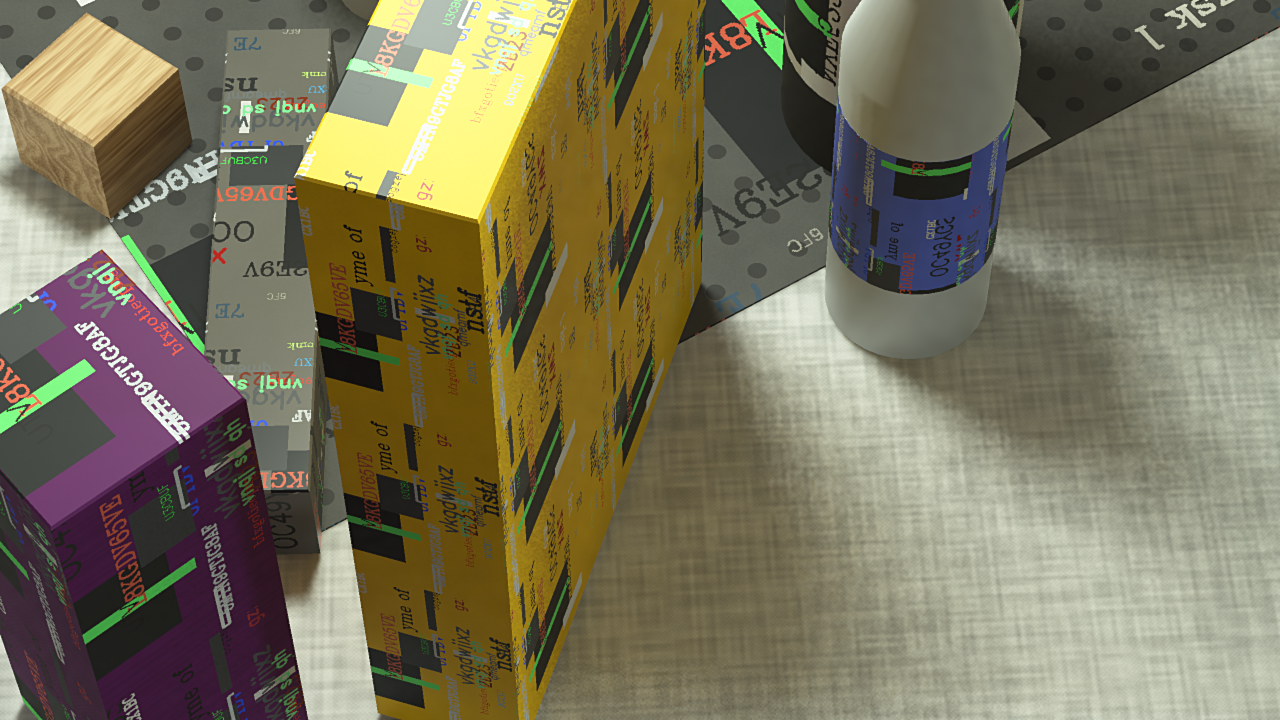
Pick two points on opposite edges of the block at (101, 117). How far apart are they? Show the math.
True span ≈ 6.2 cm
Endpoints: (41, 53), (155, 175)
Span in pixels = sqrt((155 - 41)^2 + (175 - 53)^2) = 167 px
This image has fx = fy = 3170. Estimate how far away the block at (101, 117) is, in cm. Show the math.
Depth = focal length * true span / span in pixels = 3170 * 6.2 / 167 = 117.7 cm
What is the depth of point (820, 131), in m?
1.188
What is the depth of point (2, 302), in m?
1.171
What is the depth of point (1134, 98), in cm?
122.2
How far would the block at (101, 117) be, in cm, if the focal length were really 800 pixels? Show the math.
Depth = focal length * true span / span in pixels = 800 * 6.2 / 167 = 29.7 cm
